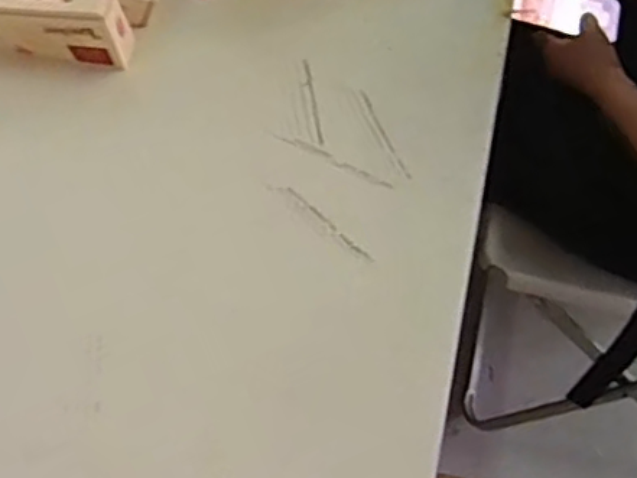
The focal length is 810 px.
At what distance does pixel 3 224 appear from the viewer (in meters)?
0.593

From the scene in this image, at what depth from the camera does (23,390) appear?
1.722ft

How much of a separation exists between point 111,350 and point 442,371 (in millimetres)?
214

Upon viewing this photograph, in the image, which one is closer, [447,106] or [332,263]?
[332,263]

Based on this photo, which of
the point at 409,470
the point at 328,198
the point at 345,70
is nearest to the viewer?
the point at 409,470

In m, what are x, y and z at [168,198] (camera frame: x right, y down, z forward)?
(-0.110, -0.030, 0.596)

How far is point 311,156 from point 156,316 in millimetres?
177

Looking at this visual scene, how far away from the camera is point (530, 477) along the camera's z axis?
119.9 centimetres

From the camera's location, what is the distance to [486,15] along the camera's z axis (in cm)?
71.1

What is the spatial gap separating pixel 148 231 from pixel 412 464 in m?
0.246

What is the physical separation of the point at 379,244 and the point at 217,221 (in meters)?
0.117

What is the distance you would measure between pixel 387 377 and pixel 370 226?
0.123 meters

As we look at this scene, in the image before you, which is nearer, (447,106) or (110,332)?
(110,332)

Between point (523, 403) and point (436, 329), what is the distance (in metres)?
0.823

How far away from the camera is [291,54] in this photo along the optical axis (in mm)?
696

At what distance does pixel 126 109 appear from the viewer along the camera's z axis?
0.656 meters

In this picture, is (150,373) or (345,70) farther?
(345,70)

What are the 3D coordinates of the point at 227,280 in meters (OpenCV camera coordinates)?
(-0.062, 0.029, 0.555)

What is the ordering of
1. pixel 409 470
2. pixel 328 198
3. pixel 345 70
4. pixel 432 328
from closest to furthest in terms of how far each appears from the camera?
1. pixel 409 470
2. pixel 432 328
3. pixel 328 198
4. pixel 345 70

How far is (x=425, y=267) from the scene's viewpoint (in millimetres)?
563

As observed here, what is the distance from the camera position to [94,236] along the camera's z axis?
582 mm

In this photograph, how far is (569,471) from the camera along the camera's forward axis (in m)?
1.196

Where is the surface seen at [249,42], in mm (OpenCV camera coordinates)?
(-60, -171, 704)
